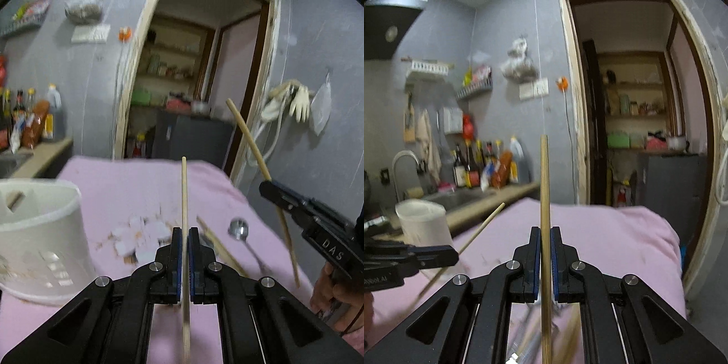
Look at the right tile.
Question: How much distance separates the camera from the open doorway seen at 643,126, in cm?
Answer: 171.0 cm

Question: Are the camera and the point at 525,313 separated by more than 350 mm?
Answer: no

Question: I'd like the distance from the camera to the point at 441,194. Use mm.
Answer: 830 mm

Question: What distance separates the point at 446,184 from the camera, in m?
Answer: 0.913 m

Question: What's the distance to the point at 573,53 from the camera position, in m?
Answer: 0.689 m

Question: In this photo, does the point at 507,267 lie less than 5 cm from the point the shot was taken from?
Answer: no

